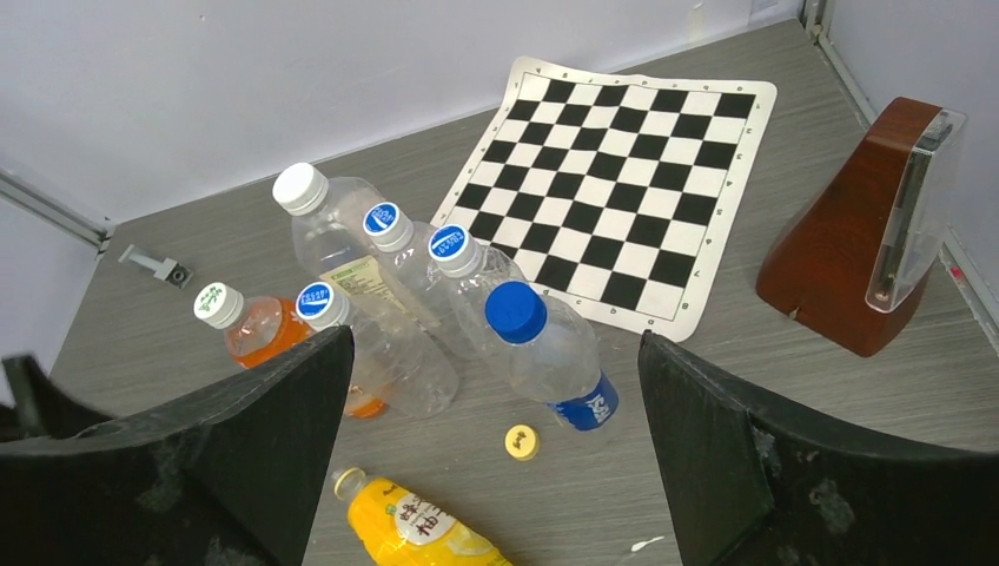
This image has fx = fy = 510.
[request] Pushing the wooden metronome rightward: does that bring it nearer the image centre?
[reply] no
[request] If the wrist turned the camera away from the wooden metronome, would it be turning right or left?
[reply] left
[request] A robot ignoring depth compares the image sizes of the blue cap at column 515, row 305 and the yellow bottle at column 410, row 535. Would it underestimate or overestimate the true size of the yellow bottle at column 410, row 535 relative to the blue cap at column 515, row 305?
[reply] underestimate
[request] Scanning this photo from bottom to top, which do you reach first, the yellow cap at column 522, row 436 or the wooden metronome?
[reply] the yellow cap
